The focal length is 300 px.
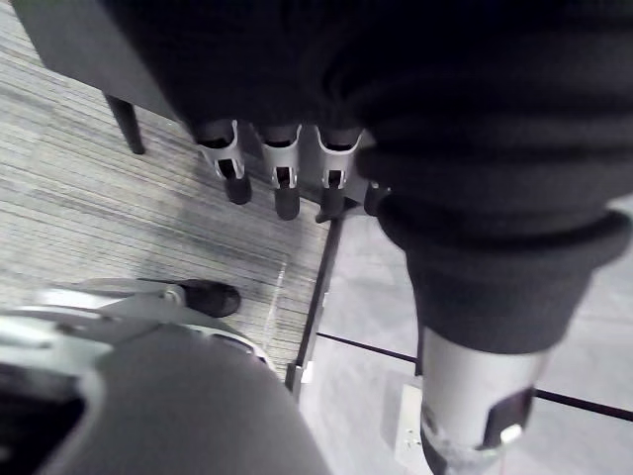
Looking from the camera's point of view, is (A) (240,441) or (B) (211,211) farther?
(B) (211,211)

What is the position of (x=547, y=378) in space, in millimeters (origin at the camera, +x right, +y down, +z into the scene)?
(185, 109, 249)

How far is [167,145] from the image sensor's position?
543 mm

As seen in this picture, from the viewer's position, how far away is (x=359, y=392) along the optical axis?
454 millimetres

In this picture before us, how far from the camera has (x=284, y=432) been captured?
0.404 ft

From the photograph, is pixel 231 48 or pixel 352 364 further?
pixel 352 364

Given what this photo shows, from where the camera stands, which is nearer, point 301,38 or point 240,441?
point 301,38

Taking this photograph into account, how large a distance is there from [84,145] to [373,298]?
0.543 m

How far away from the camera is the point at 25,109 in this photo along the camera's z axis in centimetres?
47.3

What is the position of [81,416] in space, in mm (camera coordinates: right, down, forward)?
(-82, 57, 101)

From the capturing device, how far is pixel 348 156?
0.159m

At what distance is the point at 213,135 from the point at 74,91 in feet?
1.873

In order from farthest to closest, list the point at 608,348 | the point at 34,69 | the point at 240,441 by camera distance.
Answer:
the point at 34,69, the point at 608,348, the point at 240,441

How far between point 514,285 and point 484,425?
1.63 inches

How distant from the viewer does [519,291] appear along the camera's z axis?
6.1cm

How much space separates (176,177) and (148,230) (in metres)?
0.106

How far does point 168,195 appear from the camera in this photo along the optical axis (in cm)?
54.0

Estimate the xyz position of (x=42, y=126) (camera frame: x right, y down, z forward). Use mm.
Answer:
(-456, -195, 480)

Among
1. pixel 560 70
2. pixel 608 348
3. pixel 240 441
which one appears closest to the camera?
pixel 560 70

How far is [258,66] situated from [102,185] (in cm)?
56.3

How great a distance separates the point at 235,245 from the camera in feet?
1.910

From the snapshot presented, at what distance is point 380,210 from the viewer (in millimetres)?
80

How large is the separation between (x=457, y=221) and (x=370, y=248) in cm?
48.3
